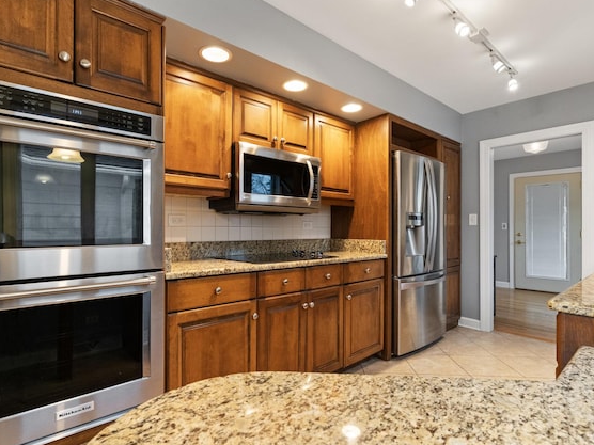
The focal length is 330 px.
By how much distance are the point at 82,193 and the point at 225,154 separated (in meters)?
0.93

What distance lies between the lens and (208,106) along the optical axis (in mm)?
1999

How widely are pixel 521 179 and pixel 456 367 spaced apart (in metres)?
4.68

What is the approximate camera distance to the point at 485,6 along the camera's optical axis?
2.01 m

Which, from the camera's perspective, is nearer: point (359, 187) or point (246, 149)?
point (246, 149)

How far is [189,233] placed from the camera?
2254mm

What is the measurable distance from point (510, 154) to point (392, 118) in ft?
13.0

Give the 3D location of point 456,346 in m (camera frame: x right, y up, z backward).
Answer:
(1.53, -1.19, -3.20)

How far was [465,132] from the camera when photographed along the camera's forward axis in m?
3.87

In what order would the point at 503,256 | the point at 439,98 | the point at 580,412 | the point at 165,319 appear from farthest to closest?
the point at 503,256 > the point at 439,98 > the point at 165,319 > the point at 580,412

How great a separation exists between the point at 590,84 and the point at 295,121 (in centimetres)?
280

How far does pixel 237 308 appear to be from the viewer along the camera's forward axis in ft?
5.94

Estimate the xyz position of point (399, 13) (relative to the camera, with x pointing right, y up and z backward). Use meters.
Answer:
(0.63, 1.29, -2.03)

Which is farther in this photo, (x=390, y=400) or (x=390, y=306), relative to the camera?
(x=390, y=306)

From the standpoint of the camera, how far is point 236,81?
2153 mm

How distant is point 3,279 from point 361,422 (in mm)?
1320

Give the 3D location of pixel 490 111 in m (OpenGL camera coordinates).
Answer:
(2.14, 1.23, -3.67)

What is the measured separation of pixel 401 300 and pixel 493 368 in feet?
2.88

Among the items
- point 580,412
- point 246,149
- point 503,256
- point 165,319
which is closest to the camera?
point 580,412

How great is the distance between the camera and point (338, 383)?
1.82ft

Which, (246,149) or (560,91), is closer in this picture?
(246,149)

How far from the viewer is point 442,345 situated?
3230mm

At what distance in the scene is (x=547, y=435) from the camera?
0.41 m
